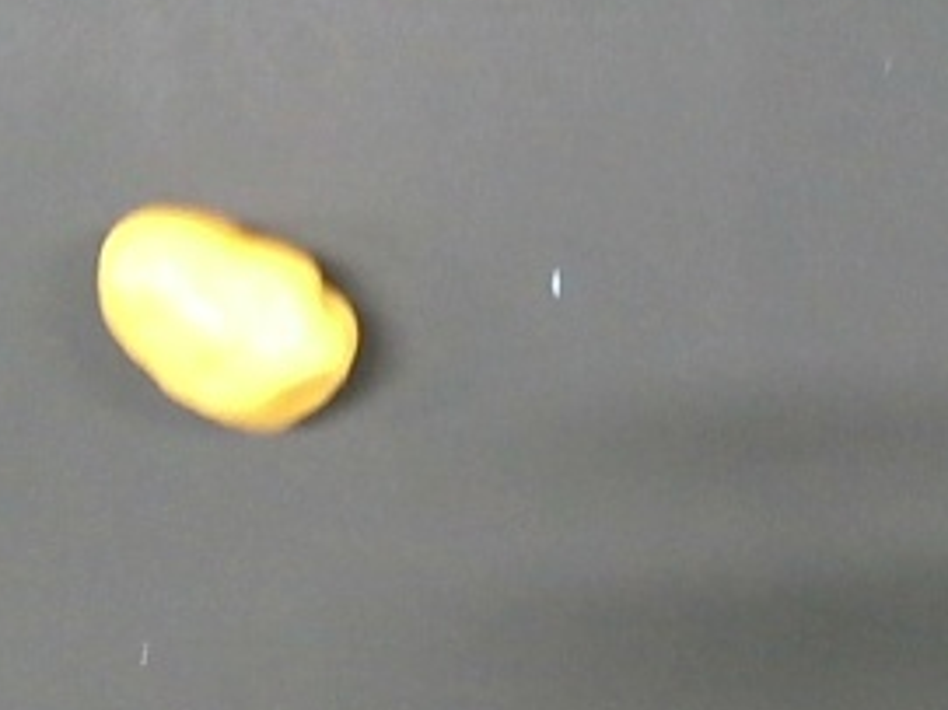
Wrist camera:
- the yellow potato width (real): 6.3 cm.
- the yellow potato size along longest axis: 9.1 cm.
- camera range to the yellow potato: 45.6 cm.
